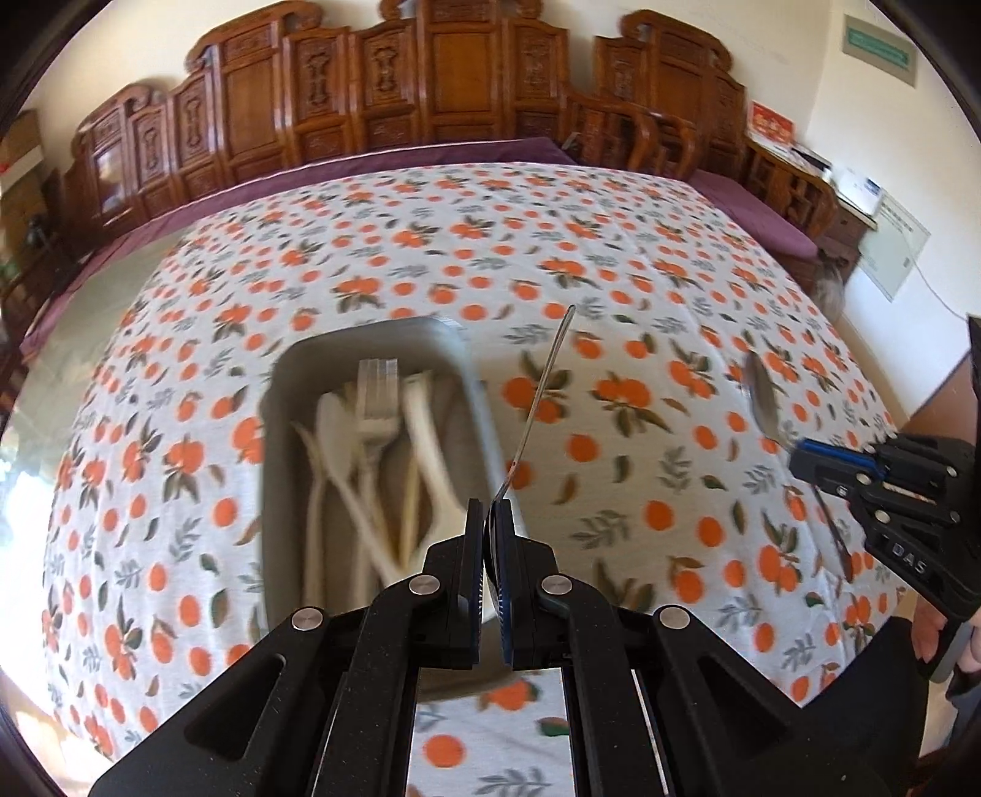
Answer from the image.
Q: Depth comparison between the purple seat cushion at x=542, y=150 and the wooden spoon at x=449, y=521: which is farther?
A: the purple seat cushion
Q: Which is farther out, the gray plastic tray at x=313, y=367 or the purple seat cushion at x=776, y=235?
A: the purple seat cushion
